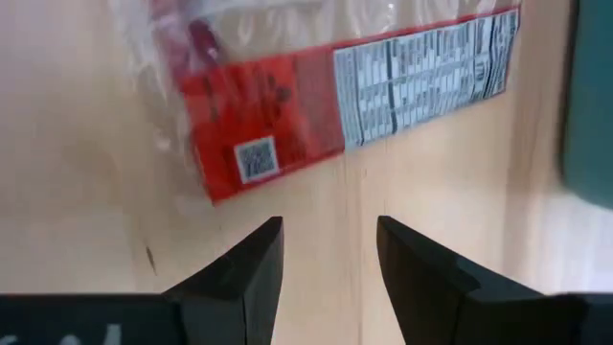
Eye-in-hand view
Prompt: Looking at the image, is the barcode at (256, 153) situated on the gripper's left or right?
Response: left

